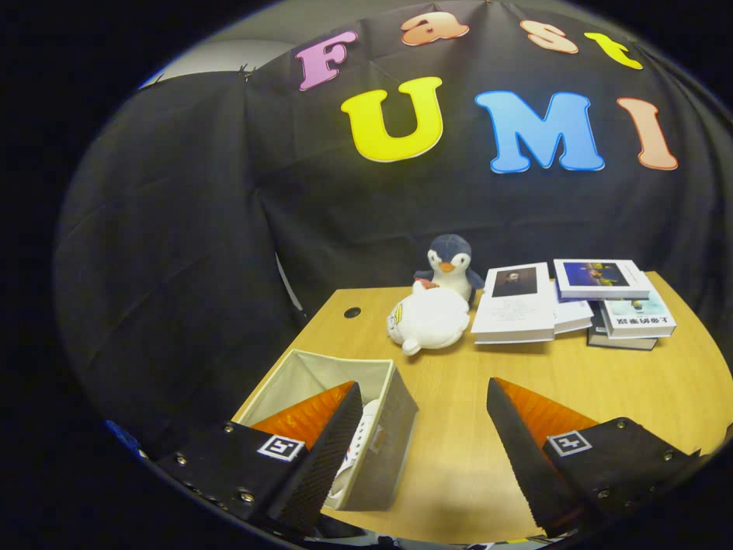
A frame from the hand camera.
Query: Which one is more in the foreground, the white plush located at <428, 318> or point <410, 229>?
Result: the white plush located at <428, 318>
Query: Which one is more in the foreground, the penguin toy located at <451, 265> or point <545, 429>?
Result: point <545, 429>
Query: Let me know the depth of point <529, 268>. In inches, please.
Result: around 22.9 inches
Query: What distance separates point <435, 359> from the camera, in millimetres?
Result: around 512 millimetres
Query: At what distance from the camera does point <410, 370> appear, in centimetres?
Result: around 50.8 centimetres
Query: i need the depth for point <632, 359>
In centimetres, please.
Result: around 26.4 centimetres
